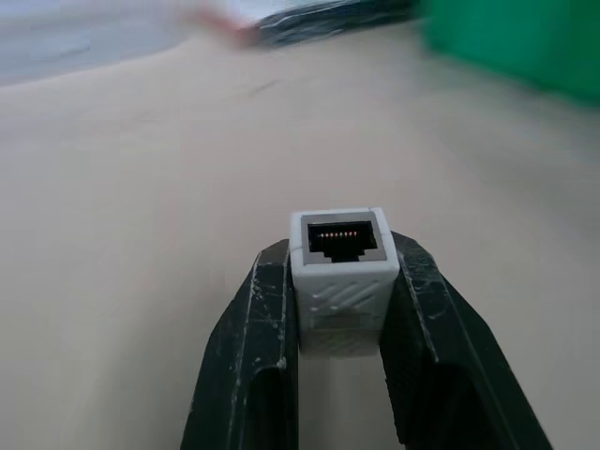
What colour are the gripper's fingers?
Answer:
The gripper's fingers are black.
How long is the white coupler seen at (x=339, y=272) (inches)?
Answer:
That's around 1.3 in.
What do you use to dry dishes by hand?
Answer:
A tea towel
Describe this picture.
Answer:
A black gripper holds a small white piece with a network-style socket above a pale surface, with blurry items, one of them green, in the background.
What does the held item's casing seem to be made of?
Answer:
White plastic
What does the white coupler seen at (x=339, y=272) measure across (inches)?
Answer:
Somewhere near 0.8 in.
